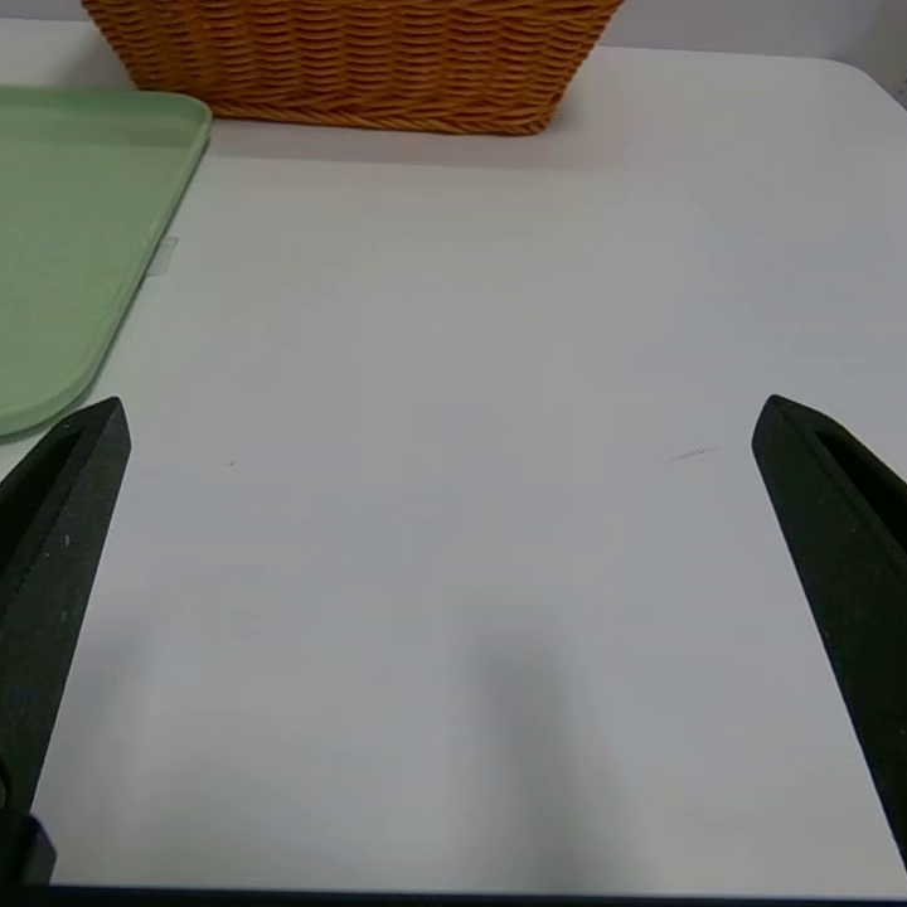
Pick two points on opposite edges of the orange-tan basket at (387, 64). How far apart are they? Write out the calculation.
Actual span ≈ 23.5 cm
Opposite edges: (126, 67), (577, 67)
Apparent span = 577 - 126 = 451 px
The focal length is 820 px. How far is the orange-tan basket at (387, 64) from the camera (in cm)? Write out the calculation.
Depth = focal length * actual span / apparent span = 820 * 23.5 / 451 = 42.7 cm
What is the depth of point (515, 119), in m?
0.446
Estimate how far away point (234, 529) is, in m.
0.229
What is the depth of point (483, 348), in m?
0.301
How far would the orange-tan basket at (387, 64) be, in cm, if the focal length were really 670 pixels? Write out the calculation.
Depth = focal length * actual span / apparent span = 670 * 23.5 / 451 = 34.9 cm
